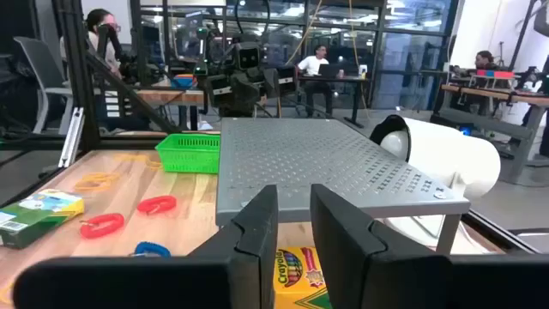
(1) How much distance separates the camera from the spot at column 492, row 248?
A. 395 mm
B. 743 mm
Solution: A.
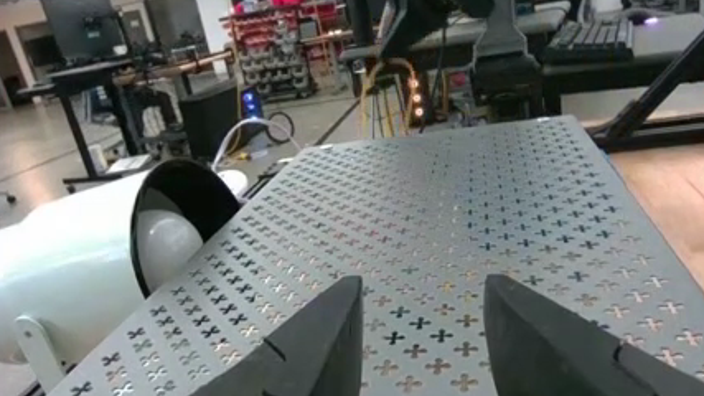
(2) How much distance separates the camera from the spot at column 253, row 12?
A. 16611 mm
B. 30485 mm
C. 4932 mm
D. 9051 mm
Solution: C.
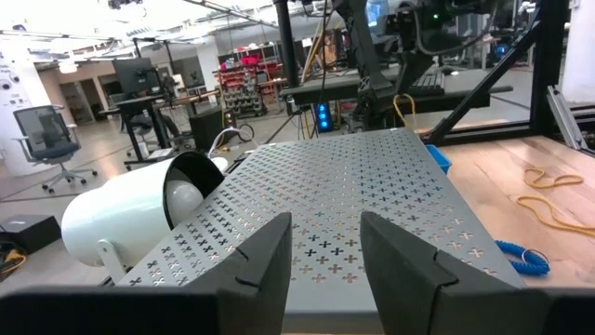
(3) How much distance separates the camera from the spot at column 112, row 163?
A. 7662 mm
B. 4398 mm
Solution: B.
